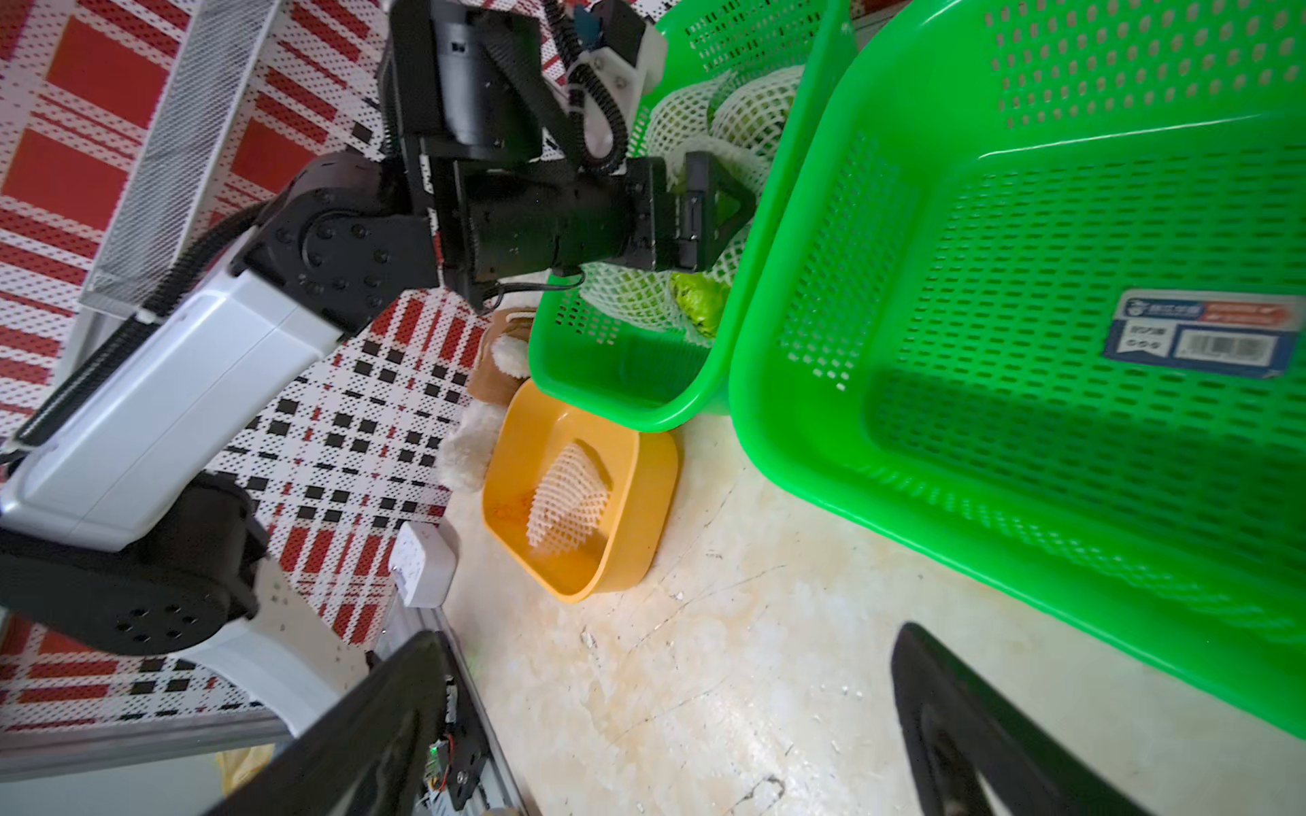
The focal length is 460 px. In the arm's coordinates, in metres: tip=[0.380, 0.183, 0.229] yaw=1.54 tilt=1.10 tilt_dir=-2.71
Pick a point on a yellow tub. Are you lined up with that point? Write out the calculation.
Yellow tub: at (636, 509)
Where the gripper would land if it went straight down: (934, 655)
Offset right in the image ≈ -0.180 m
Offset up in the image ≈ 0.093 m
Image right, in the arm's axes = (cos(yaw), sin(yaw)) = (cos(1.54), sin(1.54)) = (0.031, 1.000)
Image up, in the arm's axes = (-sin(yaw), cos(yaw)) = (-1.000, 0.031)
Move = offset right × image right + offset up × image up = -0.180 × (0.031, 1.000) + 0.093 × (-1.000, 0.031) = (-0.099, -0.177) m
Goal = tip + move = (0.380, 0.183) + (-0.099, -0.177) = (0.281, 0.006) m
Distance to move = √((-0.099)² + (-0.177)²) = 0.203 m
Lined up (within 0.02 m)? 0.203 ≥ 0.02, so no
